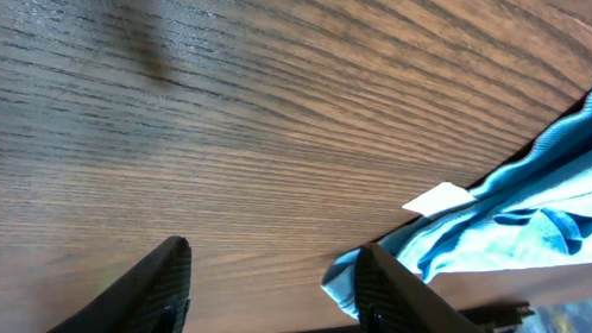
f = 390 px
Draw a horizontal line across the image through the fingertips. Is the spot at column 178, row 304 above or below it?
Below
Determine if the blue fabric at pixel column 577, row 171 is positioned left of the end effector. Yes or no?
No
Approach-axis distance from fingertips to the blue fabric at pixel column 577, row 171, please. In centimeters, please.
Roughly 6.5 centimeters
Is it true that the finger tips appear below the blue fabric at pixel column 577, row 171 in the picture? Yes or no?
Yes
